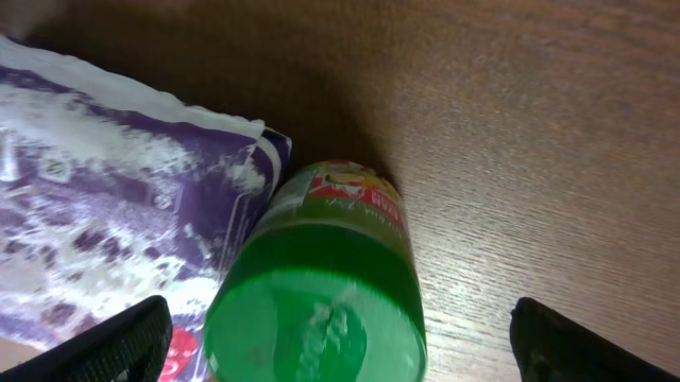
<question>To carry the purple-and-white packet at pixel x=140, y=174 over to the green-capped jar, should the arm head toward the right side of the frame?</question>
<answer>yes</answer>
<question>If a push sent the purple-and-white packet at pixel x=140, y=174 sliding toward the green-capped jar, which direction would it head from the camera's viewpoint, right or left?</question>
<answer>right</answer>
<question>If a level laser beam moves upward across the image from its bottom, which of the purple-and-white packet at pixel x=140, y=174 or the green-capped jar does it cross first?</question>
<answer>the green-capped jar</answer>
